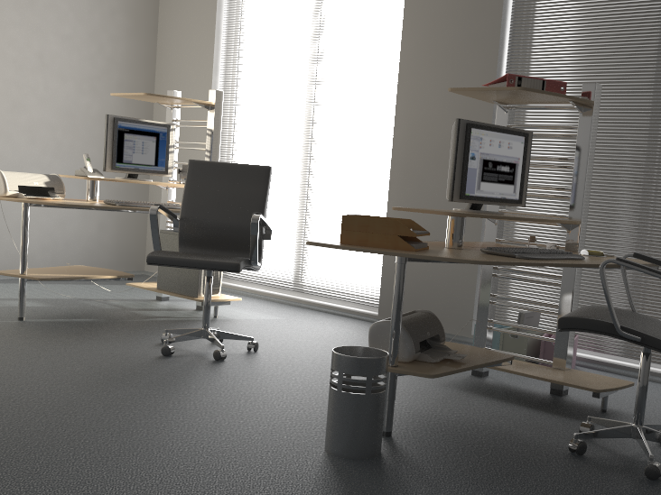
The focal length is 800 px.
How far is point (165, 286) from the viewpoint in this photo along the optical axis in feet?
18.6

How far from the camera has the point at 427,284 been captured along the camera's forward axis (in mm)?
5531

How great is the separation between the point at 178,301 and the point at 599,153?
10.6ft

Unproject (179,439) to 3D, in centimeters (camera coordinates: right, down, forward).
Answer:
(-55, 70, 291)

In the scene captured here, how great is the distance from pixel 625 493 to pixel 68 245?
18.2 ft

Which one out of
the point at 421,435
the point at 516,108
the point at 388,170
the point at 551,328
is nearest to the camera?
the point at 421,435

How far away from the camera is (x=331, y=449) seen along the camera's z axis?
2.85 m

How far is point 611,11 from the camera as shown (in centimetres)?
473

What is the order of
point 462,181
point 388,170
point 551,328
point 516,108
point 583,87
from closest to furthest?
1. point 462,181
2. point 583,87
3. point 516,108
4. point 551,328
5. point 388,170

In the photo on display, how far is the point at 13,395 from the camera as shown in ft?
11.0

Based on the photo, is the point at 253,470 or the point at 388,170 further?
the point at 388,170

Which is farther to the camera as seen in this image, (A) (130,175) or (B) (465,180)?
(A) (130,175)

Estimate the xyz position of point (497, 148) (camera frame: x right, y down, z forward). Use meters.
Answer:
(0.78, -0.47, 3.74)

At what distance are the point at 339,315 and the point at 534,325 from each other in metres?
1.70

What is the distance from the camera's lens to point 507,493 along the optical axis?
2.57 metres

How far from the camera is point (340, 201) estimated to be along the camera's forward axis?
630 centimetres

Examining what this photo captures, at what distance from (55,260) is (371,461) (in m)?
4.89

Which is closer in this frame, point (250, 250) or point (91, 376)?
point (91, 376)

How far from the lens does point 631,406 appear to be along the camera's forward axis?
386 centimetres

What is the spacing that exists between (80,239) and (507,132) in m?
4.54

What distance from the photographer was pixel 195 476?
8.40 feet

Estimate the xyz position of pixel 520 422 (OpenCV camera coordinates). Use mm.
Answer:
(830, 765, 3432)

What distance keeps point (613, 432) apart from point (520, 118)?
2.60 meters
